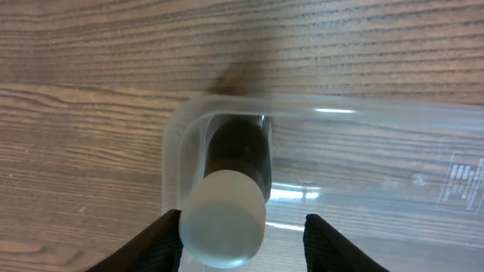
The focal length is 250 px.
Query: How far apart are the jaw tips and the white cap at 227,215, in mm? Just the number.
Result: 21
